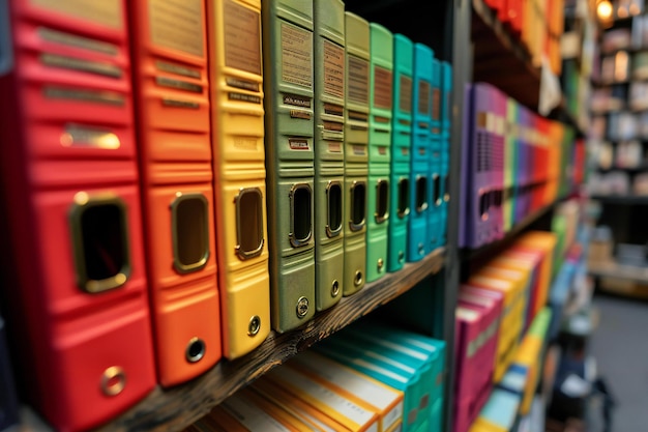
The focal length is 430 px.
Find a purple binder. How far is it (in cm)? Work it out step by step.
Location: (478, 168)
Endpoints: (476, 247), (478, 83)
Apparent span = √((478 − 476)² + (247 − 83)²) = 164 px
Real span ≈ 29.4 cm
Depth = focal length × real span / apparent span = 430 × 29.4 / 164 = 77.1 cm
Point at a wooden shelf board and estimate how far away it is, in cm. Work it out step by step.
Location: (507, 235)
Endpoints: (462, 260), (559, 200)
Apparent span = √((559 − 462)² + (260 − 200)²) = 114 px
Real span ≈ 29.4 cm
Depth = focal length × real span / apparent span = 430 × 29.4 / 114 = 110.9 cm
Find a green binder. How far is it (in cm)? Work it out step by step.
Location: (355, 151)
Endpoints: (353, 292), (355, 15)
Apparent span = √((355 − 353)² + (292 − 15)²) = 277 px
Real span ≈ 33.5 cm
Depth = focal length × real span / apparent span = 430 × 33.5 / 277 = 52.0 cm
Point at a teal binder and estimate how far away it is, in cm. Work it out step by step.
Location: (400, 152)
Endpoints: (395, 270), (404, 36)
Apparent span = √((404 − 395)² + (270 − 36)²) = 234 px
Real span ≈ 32.3 cm
Depth = focal length × real span / apparent span = 430 × 32.3 / 234 = 59.4 cm
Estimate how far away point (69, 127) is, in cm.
30.4
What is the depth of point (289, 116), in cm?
42.6
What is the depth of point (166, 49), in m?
0.34
